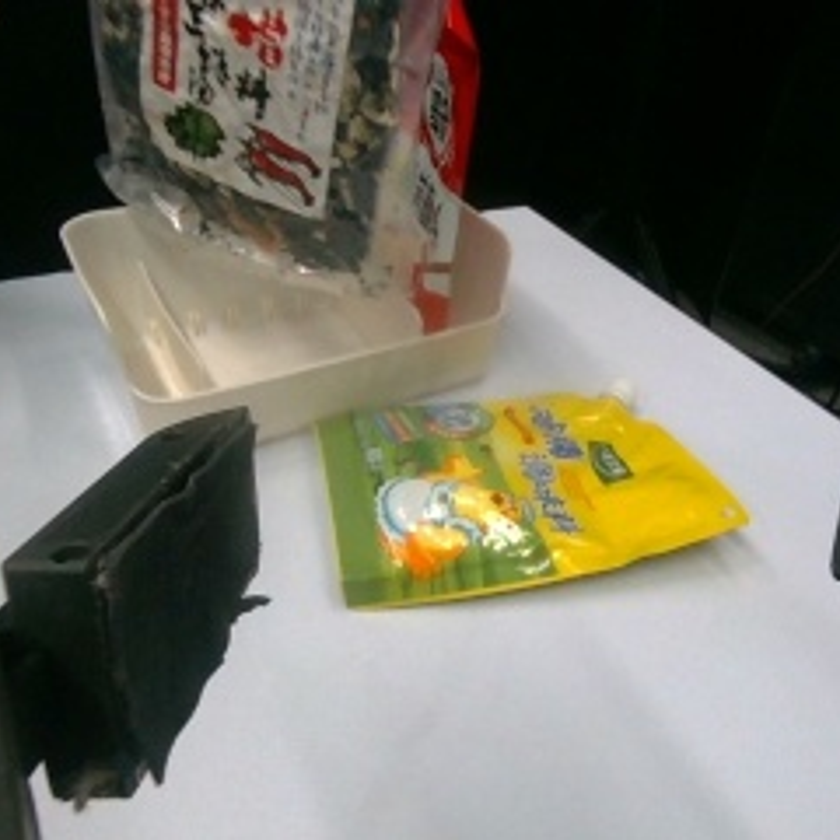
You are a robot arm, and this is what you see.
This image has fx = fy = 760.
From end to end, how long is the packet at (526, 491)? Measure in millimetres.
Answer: around 197 millimetres
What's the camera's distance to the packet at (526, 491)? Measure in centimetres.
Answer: around 38.9 centimetres
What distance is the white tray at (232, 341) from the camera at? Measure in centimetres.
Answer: around 47.9 centimetres
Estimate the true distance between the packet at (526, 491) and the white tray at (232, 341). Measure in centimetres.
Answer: around 21.8 centimetres
